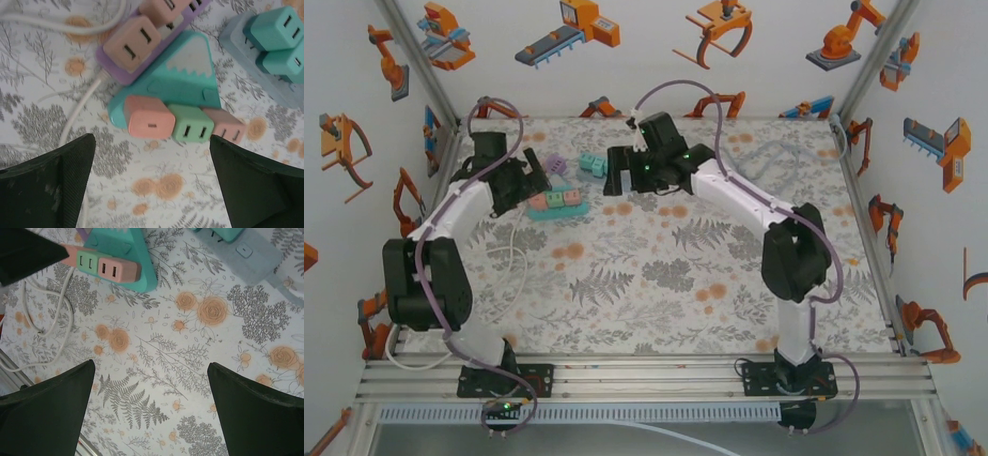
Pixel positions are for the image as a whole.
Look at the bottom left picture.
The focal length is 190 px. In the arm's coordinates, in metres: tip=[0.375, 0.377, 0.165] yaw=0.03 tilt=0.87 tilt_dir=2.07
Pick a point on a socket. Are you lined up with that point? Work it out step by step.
Socket: at (119, 270)
Spot straight below the gripper: (198, 343)
Offset right in the image ≈ -0.082 m
Offset up in the image ≈ 0.098 m
Image right, in the arm's axes = (cos(yaw), sin(yaw)) = (cos(0.03), sin(0.03)) = (1.000, 0.030)
Image up, in the arm's axes = (-sin(yaw), cos(yaw)) = (-0.030, 1.000)
Move = offset right × image right + offset up × image up = -0.082 × (1.000, 0.030) + 0.098 × (-0.030, 1.000) = (-0.085, 0.096) m
New position = tip + move = (0.375, 0.377) + (-0.085, 0.096) = (0.290, 0.473) m
Distance to move = √((-0.085)² + 0.096²) = 0.128 m
Lined up (within 0.02 m)? 0.128 ≥ 0.02, so no
